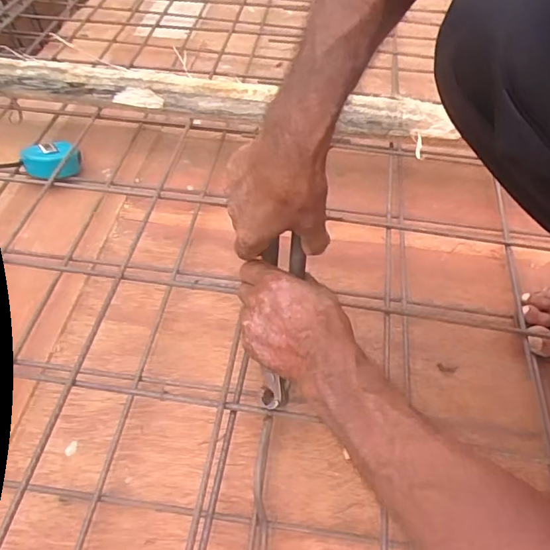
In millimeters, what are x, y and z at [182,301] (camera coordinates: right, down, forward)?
(-117, 34, 611)

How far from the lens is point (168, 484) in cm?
48.2

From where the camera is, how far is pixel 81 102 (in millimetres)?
704

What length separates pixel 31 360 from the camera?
540 mm

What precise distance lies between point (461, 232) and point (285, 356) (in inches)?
16.63

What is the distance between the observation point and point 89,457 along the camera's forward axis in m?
0.49

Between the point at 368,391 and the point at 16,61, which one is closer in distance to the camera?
the point at 368,391

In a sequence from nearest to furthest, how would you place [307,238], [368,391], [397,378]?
[368,391]
[307,238]
[397,378]

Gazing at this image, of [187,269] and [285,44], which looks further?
[285,44]

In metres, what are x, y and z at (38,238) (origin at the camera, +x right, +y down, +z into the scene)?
(-0.325, -0.051, 0.664)

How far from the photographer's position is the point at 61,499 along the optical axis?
1.550 ft

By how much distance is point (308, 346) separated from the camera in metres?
0.38

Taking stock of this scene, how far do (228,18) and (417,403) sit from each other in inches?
34.00

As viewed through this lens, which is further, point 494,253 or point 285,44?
point 285,44

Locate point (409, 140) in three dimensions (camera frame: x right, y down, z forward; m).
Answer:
(0.191, -0.191, 0.684)

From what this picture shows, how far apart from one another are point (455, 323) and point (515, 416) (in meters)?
0.12

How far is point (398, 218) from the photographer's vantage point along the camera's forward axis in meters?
0.70

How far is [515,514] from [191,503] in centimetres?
32.2

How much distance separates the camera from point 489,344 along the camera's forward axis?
0.58 meters

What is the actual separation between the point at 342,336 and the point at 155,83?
500 mm

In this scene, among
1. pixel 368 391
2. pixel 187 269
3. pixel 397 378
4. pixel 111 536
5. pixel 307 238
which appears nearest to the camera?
pixel 368 391

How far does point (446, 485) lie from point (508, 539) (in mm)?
39

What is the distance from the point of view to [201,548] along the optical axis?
0.39 metres
